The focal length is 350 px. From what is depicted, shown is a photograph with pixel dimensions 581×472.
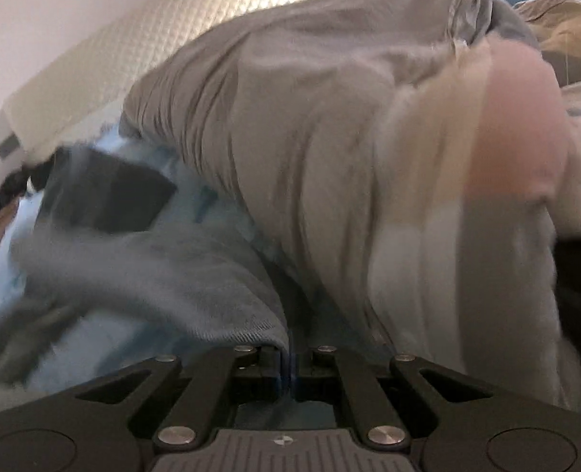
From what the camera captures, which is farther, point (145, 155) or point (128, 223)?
point (145, 155)

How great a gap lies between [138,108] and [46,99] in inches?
44.55

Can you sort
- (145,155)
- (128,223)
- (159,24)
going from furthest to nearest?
(159,24) → (145,155) → (128,223)

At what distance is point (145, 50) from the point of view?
4.844ft

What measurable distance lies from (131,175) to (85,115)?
139.2cm

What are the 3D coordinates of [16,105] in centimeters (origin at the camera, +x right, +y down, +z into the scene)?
(-139.7, -68.4, 136.3)

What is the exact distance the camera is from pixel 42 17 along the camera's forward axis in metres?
1.253

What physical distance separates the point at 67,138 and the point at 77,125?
86mm

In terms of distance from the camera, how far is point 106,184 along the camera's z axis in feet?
1.497

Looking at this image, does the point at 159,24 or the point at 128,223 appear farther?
the point at 159,24

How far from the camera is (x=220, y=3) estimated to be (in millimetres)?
1487

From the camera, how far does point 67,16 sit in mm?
1309

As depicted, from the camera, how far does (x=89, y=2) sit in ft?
4.330

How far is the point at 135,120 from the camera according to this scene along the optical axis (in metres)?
0.836

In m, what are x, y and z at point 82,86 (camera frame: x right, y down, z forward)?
(-1.017, -0.743, 1.449)

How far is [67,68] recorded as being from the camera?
137.9 cm

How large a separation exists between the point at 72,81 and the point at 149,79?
3.640 ft
